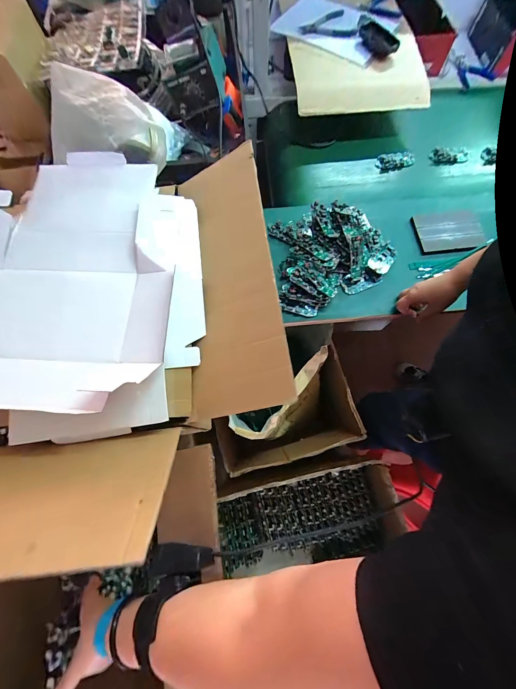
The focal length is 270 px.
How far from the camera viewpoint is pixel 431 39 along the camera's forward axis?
0.697m

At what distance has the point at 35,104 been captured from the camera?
2.057ft

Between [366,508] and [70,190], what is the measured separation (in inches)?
40.57

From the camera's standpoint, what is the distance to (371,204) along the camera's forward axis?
67.9 cm

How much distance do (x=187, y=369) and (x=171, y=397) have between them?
4.9 cm

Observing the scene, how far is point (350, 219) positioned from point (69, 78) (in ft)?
1.952

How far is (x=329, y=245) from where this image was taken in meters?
0.587

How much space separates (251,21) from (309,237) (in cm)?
53.7

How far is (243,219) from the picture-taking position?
0.496 meters

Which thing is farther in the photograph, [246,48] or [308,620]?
[246,48]

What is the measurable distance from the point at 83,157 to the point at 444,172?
81.7cm

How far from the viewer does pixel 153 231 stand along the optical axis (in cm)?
44.5

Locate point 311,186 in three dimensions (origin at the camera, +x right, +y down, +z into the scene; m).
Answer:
(0.135, -0.400, 0.697)

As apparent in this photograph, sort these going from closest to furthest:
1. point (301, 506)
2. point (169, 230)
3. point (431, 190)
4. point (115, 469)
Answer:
1. point (115, 469)
2. point (169, 230)
3. point (431, 190)
4. point (301, 506)

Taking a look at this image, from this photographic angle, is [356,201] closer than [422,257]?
No

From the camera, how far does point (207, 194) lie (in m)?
0.538

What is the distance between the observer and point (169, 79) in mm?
607

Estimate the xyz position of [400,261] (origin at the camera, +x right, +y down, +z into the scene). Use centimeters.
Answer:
(31.2, -18.1, 60.1)

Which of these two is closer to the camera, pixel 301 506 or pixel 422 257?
pixel 422 257

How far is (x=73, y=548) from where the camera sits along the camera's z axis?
0.907 feet

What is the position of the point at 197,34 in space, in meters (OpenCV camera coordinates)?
(-0.138, -0.711, 0.629)

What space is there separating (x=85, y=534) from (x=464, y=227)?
2.812 ft

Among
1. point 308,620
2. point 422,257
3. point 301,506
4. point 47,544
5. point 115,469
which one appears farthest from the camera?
point 301,506
